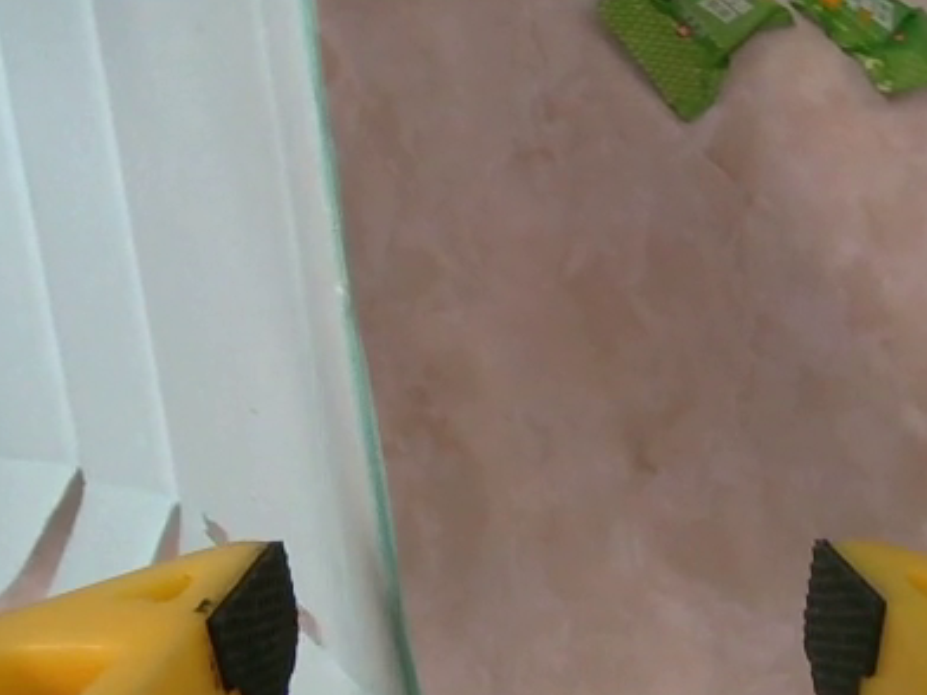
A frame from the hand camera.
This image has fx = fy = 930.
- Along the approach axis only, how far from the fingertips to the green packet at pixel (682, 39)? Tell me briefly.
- The green packet at pixel (682, 39) is 35.5 cm ahead.
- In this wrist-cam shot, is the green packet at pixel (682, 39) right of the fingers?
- Yes.
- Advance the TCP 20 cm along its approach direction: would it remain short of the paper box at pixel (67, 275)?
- No.
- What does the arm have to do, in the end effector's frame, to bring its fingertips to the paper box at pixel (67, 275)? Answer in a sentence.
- Move the gripper 11.7 cm left, 3.3 cm down and 13.1 cm forward.
